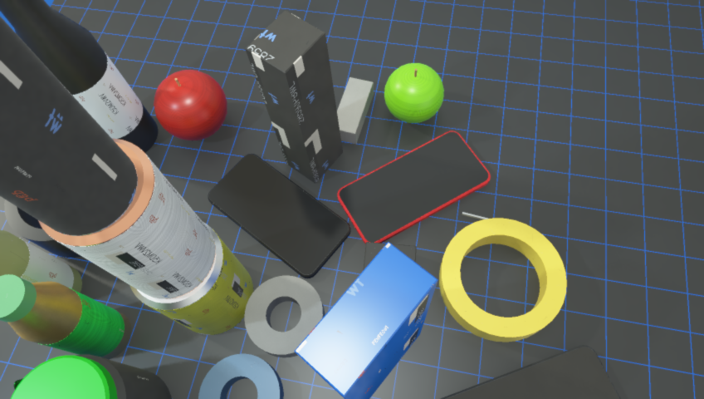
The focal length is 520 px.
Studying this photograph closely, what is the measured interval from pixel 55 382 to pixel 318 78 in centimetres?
29.1

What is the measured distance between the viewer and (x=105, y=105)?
48.3 centimetres

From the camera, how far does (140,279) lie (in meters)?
0.33

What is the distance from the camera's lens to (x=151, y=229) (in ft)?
0.96

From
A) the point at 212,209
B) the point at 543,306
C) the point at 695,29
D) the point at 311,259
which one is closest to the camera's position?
the point at 543,306

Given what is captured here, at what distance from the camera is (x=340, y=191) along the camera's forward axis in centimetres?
52.0

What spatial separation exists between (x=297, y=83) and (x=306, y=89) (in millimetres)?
17

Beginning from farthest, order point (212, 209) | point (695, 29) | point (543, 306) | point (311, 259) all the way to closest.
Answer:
1. point (695, 29)
2. point (212, 209)
3. point (311, 259)
4. point (543, 306)

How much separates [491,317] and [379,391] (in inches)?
4.57

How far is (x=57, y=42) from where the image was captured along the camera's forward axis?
419 millimetres

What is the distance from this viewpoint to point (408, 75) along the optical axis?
1.694 feet

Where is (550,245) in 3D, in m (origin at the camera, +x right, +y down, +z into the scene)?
(0.180, 0.042, 0.468)

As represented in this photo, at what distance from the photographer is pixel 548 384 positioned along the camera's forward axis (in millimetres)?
433

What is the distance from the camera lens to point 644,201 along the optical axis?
0.51 metres

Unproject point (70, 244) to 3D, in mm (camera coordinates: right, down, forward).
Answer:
(-148, 24, 272)

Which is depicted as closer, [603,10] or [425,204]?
[425,204]

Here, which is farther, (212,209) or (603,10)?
(603,10)

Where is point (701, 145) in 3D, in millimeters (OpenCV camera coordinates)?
(357, -56, 528)

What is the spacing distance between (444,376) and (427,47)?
0.36 m

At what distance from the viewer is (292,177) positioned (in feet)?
1.77

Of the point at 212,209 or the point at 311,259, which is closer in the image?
the point at 311,259

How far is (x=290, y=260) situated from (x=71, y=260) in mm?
222

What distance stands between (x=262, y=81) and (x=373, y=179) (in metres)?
0.16
